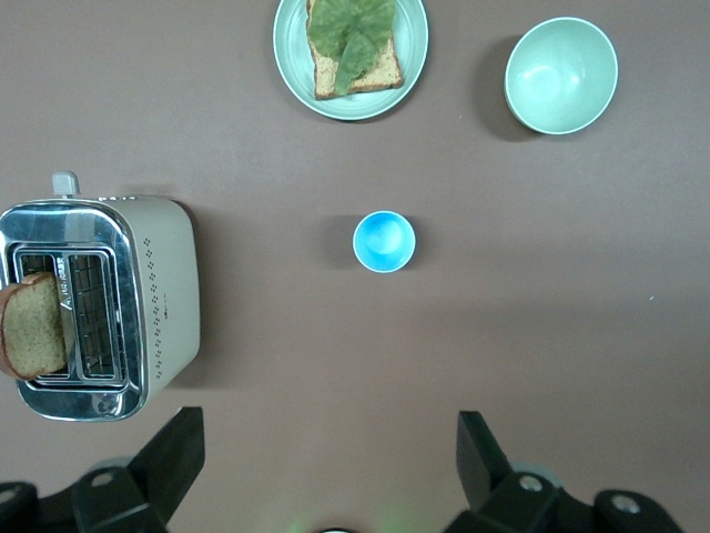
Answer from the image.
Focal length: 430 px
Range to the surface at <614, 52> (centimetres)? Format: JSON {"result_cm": 51.4}
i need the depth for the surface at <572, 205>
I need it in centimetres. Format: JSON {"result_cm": 59.7}
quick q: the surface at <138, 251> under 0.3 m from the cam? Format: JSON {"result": false}
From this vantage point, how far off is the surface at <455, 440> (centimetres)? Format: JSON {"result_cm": 66.8}
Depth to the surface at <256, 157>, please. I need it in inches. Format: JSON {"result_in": 23.7}
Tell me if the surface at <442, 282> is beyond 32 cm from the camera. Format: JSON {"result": true}
